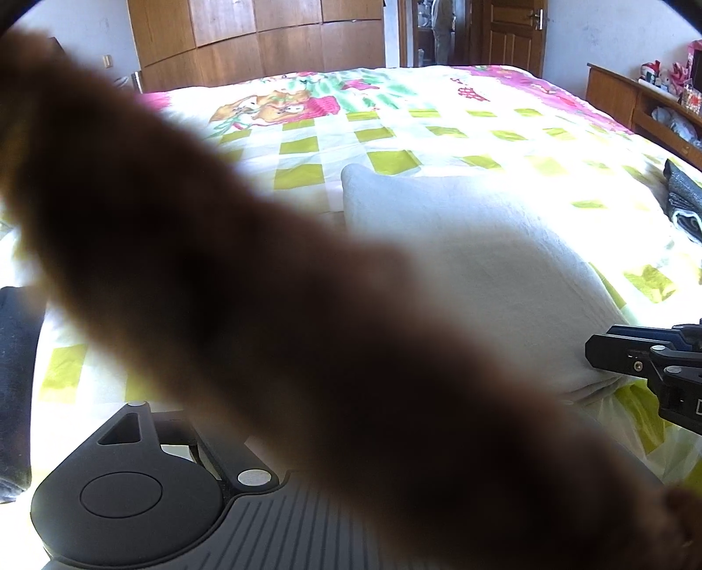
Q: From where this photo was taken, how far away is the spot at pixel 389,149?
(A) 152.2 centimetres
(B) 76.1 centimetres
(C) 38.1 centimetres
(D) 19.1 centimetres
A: (C)
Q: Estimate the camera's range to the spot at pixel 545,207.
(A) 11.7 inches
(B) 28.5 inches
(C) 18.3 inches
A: (A)
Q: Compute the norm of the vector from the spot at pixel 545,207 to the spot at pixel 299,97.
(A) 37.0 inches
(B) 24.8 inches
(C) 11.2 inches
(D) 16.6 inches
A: (B)
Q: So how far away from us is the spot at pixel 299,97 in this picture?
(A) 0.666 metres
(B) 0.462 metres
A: (A)
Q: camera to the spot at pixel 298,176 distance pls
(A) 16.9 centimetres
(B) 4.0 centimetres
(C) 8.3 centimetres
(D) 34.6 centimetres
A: (D)
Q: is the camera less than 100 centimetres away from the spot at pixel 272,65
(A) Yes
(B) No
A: (B)
